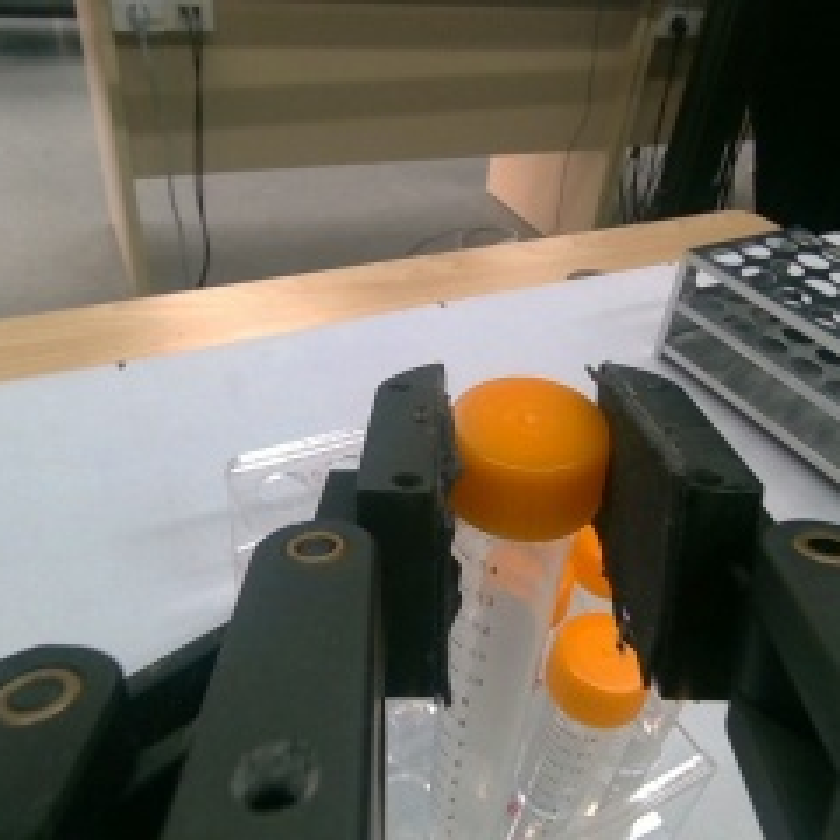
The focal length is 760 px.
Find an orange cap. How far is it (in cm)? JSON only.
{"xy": [596, 691], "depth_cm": 14.4}
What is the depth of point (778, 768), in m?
0.070
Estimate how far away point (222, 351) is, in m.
0.427
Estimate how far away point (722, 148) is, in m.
1.507
